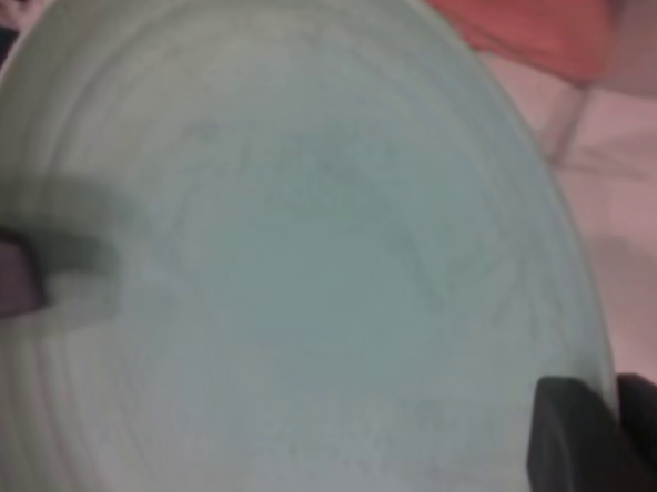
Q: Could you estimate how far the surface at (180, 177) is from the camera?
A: From the viewpoint of this photo, the surface at (180, 177) is 195 millimeters away.
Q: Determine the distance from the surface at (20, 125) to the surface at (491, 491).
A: The distance separating the surface at (20, 125) and the surface at (491, 491) is roughly 173 millimeters.
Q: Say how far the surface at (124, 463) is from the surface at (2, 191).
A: Measured point to point, the surface at (124, 463) and the surface at (2, 191) are 98 millimeters apart.
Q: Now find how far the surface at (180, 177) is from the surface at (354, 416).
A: A string stretched from the surface at (354, 416) to the surface at (180, 177) would measure 84 millimeters.
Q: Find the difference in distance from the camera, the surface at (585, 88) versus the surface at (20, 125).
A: From the viewpoint, the surface at (585, 88) is farther than the surface at (20, 125) by approximately 105 millimeters.
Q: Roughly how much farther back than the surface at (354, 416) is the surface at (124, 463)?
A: Seen from the camera, the surface at (124, 463) lies further off than the surface at (354, 416) by about 50 millimeters.
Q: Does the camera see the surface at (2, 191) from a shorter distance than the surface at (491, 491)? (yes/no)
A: No.
